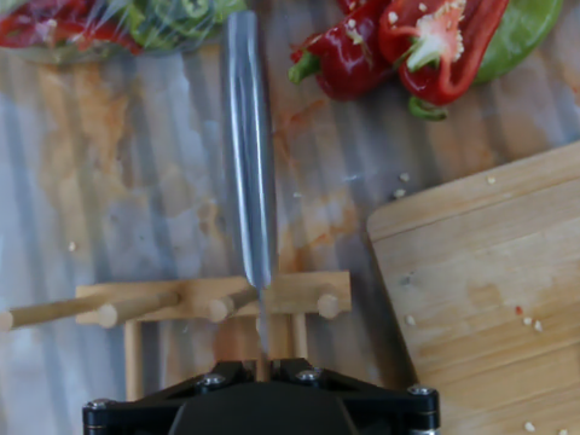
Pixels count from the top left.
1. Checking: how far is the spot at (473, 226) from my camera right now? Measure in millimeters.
Roughly 297 millimeters.
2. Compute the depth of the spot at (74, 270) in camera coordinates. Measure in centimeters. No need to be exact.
Roughly 33 centimeters.
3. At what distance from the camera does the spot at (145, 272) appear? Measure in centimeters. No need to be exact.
Roughly 33 centimeters.
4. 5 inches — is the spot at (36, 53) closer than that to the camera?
No.
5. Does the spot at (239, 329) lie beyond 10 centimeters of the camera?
Yes.
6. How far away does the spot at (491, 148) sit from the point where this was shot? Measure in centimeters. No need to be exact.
Roughly 32 centimeters.
